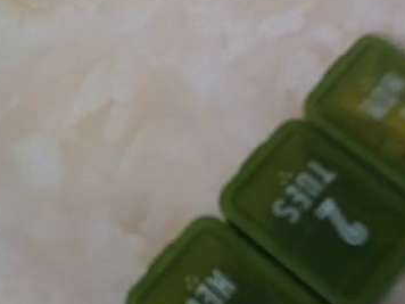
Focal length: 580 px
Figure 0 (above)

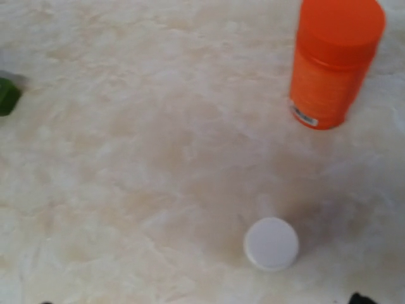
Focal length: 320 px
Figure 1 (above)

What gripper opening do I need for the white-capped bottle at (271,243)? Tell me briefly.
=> From the image, the width of the white-capped bottle at (271,243) is estimated at 32 mm.
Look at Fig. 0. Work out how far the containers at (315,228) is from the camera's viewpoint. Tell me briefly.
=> Relative to the camera, the containers at (315,228) sits at a depth of 121 mm.
